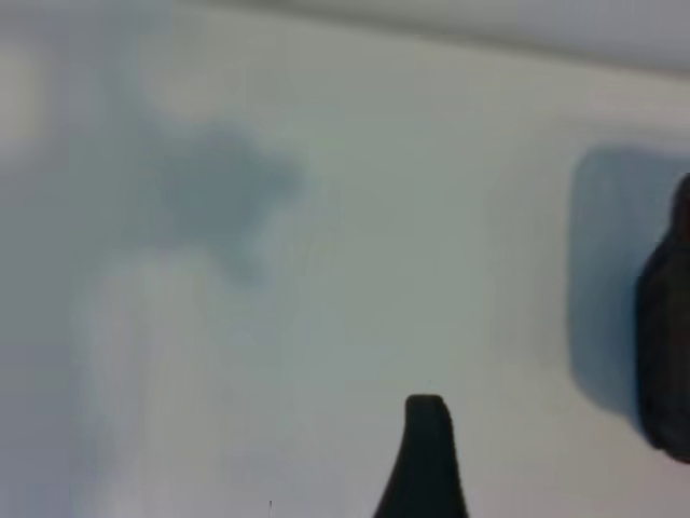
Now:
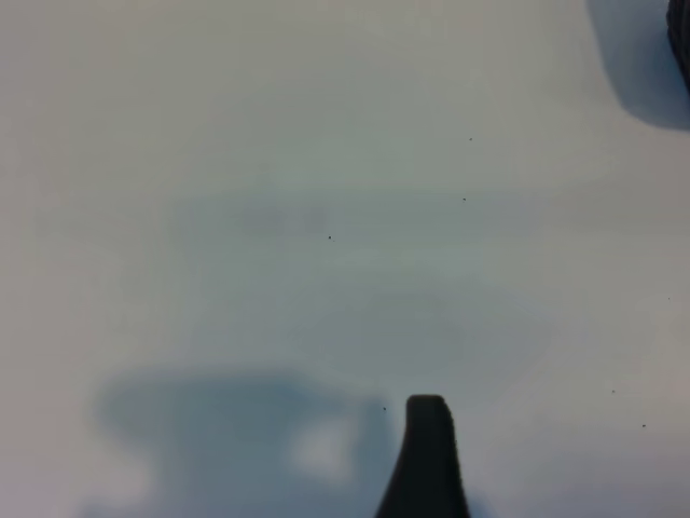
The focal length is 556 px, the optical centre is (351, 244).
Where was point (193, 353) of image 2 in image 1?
out of view
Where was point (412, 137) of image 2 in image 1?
[361, 390]
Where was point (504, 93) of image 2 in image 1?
[457, 343]
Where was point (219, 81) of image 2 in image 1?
[172, 281]
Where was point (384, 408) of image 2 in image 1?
out of view
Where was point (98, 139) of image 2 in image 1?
[30, 347]
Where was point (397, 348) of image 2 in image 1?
out of view
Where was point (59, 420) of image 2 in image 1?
out of view
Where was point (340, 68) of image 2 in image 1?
[303, 285]
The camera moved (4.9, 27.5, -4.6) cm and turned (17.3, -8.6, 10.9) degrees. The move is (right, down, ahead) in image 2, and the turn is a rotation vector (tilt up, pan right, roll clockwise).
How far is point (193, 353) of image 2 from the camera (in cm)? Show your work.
Match in image 1: out of view, so can't triangulate
Depth by eye ≈ 30.7 cm
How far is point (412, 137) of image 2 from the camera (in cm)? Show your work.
Match in image 1: (361, 390)
Lens distortion: small
Corrected for the turn = (361, 390) rotated by (-17.3, 8.6, -10.9) degrees = (503, 582)
Shift in y = 582 - 137 = 445 px
Pixels from centre = 582 - 244 = 338 px
Depth = (focal length × move down - pixels from centre × move ahead) / shift = (556 × 27.5 - 338 × (-4.6)) / 445 = (15290 - (-1554.8)) / 445 = 16844.8 / 445 = 37.9 cm
